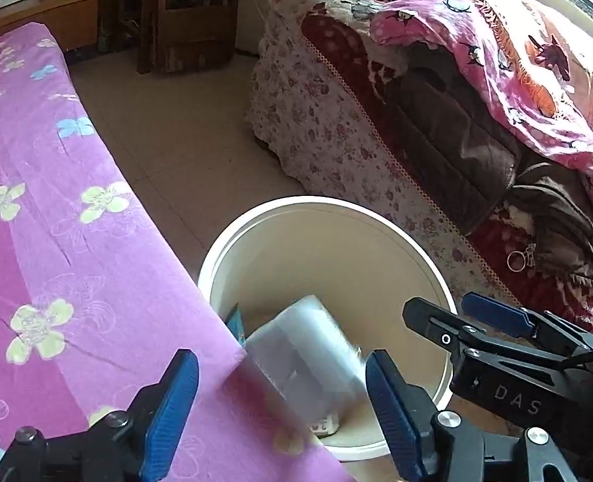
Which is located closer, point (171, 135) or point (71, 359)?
point (71, 359)

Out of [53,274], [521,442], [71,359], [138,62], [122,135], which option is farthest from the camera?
[138,62]

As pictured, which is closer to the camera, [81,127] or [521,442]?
[521,442]

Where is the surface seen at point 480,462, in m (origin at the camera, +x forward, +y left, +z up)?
(0.053, -0.043, -0.048)

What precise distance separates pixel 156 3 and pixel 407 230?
112.9 centimetres

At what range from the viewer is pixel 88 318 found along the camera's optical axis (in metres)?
0.133

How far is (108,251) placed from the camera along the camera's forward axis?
0.158 m

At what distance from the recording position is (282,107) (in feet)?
2.580

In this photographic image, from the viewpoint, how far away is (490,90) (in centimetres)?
42.7

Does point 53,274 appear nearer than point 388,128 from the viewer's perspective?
Yes

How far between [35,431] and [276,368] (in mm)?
109

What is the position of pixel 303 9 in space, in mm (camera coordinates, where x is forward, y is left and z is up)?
(578, -23, 504)

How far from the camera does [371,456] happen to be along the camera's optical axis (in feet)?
0.664

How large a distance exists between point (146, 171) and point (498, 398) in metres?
0.881

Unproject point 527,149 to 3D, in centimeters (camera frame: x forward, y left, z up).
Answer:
(45.2, -40.7, 17.1)

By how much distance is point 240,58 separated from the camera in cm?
138.3

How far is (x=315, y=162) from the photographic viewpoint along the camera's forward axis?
787 mm

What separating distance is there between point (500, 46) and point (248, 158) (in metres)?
0.714

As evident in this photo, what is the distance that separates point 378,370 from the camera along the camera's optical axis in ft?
0.327

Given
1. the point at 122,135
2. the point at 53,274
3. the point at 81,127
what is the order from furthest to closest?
the point at 122,135, the point at 81,127, the point at 53,274

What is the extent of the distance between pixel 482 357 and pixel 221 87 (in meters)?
1.276

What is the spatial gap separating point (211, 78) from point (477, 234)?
1.150 m

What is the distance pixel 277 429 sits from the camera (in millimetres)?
129
